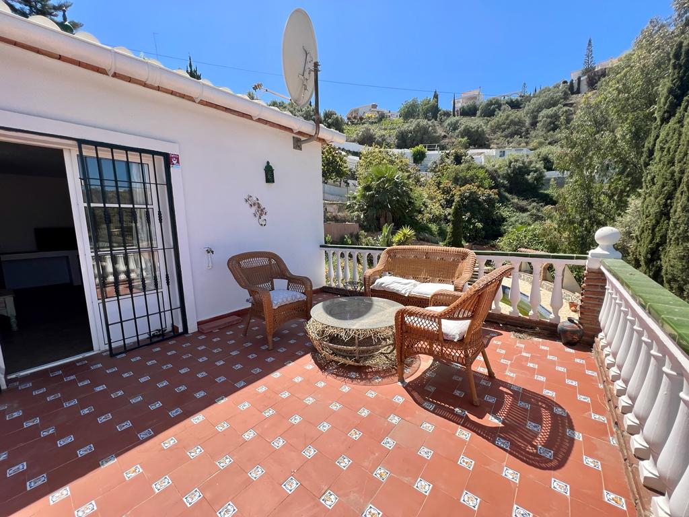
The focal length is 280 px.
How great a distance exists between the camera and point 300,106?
176 inches

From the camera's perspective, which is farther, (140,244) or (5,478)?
(140,244)

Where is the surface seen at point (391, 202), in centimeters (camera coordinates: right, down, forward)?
(245, -291, 1447)

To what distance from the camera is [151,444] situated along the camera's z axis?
1.92 m

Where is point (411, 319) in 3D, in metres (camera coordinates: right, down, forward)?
(0.60, 0.55, 2.51)

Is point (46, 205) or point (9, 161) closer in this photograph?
point (9, 161)

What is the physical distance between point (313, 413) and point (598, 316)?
10.3ft

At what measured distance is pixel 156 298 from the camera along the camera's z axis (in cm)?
369

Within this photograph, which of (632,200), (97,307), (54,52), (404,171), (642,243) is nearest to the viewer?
(54,52)

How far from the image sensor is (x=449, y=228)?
1677 centimetres

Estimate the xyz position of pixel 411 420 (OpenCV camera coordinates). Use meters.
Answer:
(0.50, 1.21, 2.10)

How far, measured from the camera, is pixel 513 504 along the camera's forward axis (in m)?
1.46

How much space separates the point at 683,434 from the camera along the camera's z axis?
107 cm

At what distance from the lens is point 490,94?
6825 cm

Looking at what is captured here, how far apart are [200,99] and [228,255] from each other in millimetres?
2055

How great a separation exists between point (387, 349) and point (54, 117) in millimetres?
4035

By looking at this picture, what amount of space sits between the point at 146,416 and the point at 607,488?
10.2 ft

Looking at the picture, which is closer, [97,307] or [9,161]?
[97,307]

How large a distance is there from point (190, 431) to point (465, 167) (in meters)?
24.7

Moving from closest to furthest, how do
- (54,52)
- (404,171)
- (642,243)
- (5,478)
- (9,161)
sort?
1. (5,478)
2. (54,52)
3. (9,161)
4. (642,243)
5. (404,171)

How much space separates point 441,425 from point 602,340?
1.89 m

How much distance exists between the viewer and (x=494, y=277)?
2207mm

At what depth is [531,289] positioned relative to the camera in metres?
3.55
